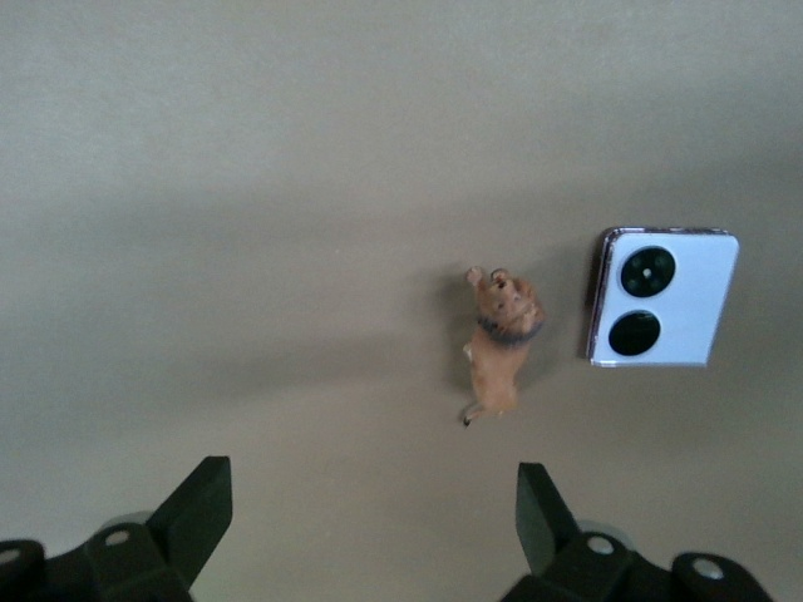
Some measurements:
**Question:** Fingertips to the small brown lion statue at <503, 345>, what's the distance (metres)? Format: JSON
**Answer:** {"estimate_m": 0.110}

